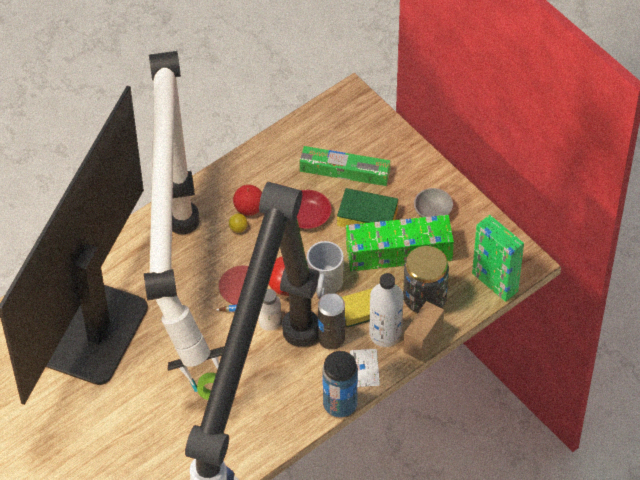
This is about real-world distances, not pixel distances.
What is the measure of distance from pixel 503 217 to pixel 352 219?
12.61 inches

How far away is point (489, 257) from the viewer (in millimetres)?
4255

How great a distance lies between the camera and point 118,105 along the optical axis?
4.008 m

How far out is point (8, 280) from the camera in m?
5.469

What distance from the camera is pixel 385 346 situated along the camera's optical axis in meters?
4.256

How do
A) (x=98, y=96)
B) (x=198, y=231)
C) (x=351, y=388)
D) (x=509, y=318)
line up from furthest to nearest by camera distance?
1. (x=98, y=96)
2. (x=509, y=318)
3. (x=198, y=231)
4. (x=351, y=388)

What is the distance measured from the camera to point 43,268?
3.888m

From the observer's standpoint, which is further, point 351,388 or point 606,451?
point 606,451

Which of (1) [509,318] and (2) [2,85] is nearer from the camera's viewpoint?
(1) [509,318]

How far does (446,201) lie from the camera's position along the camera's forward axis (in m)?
4.446

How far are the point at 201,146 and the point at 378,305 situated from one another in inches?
65.77

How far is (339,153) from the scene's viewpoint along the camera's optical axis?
4492 mm

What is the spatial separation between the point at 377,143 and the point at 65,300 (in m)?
0.850

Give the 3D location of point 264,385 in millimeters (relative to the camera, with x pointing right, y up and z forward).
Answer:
(-110, -289, 4208)

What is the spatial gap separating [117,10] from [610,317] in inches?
65.93

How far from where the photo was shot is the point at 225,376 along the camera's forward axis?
146.06 inches

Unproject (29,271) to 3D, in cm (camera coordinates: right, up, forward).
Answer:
(-52.4, -5.7, 382.4)
